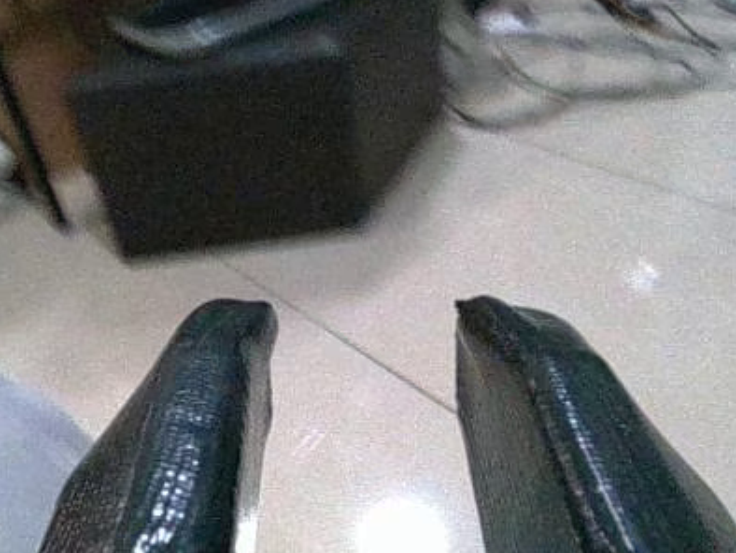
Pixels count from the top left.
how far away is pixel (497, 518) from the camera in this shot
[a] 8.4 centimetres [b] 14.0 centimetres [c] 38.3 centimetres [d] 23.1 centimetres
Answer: a
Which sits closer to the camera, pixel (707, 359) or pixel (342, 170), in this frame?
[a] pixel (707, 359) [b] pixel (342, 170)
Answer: a
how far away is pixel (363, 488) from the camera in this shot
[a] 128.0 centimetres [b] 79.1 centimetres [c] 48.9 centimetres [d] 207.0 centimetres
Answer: b
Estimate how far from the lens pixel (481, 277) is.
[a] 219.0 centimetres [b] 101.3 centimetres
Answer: b
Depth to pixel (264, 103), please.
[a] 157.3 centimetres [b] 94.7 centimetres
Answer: b
